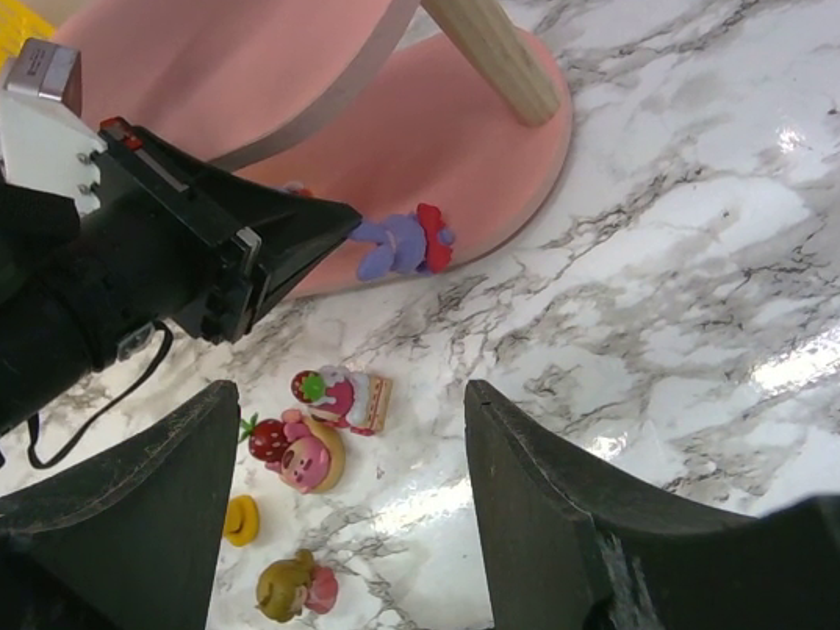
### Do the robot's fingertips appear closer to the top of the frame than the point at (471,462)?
yes

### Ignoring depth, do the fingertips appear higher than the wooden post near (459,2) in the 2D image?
no

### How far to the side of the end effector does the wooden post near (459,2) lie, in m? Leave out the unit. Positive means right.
+0.049

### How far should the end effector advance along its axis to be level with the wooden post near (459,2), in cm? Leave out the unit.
22.7

